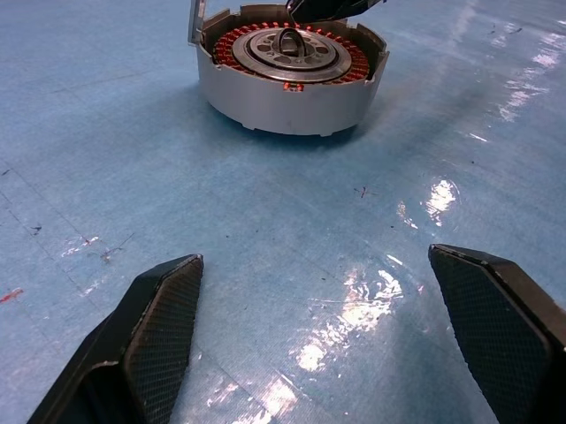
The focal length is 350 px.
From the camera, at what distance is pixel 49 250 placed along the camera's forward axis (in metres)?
0.105

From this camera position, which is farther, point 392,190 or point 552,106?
point 552,106

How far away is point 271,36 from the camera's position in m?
0.165

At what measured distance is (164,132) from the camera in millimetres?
148

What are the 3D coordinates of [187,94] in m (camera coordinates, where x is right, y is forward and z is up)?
(-0.047, 0.170, 0.060)

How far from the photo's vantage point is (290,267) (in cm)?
11.5

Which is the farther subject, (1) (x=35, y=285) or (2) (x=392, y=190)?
(2) (x=392, y=190)

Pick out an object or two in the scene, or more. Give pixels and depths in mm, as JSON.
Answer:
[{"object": "housing", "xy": [283, 101], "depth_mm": 138}]

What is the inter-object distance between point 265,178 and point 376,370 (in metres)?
0.079

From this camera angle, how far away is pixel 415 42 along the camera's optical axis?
25.9cm

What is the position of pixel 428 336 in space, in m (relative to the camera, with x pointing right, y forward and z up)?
(0.044, 0.106, -0.037)

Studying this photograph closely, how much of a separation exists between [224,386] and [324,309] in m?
0.036

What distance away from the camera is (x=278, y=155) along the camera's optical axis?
151mm

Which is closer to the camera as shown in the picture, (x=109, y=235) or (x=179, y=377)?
(x=179, y=377)

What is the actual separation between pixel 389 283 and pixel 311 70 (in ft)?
0.313

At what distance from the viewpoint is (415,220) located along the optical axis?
138mm

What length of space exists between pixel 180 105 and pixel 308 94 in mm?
64

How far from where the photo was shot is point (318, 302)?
4.25 inches
